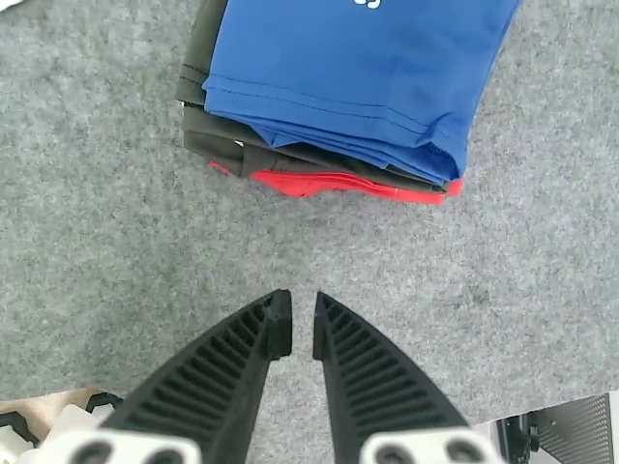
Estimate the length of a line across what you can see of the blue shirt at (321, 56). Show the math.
Actual size ~ 14.1 cm
Endpoints: (219, 34), (481, 92)
Size in the image = sqrt((481 - 219)**2 + (92 - 34)**2) = 268 px
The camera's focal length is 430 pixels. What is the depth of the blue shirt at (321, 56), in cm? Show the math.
Depth = focal length * actual size / size in the image = 430 * 14.1 / 268 = 22.6 cm
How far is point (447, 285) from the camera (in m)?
0.31
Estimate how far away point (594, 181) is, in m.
0.33
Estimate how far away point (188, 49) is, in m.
0.23
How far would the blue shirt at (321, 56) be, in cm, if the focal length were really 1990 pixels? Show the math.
Depth = focal length * actual size / size in the image = 1990 * 14.1 / 268 = 104.7 cm
